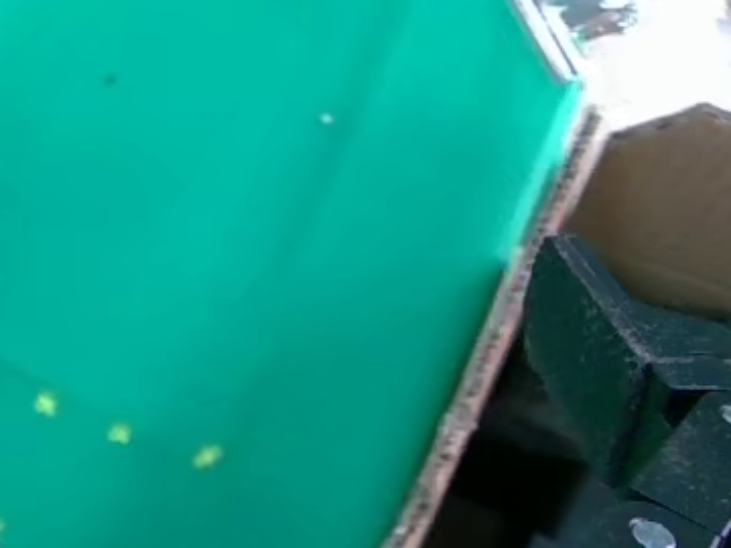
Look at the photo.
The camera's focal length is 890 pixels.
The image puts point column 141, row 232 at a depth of 0.503m.
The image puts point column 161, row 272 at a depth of 0.497m.
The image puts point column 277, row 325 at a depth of 0.486m.
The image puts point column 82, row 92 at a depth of 0.524m.
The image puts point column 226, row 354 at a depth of 0.486m.
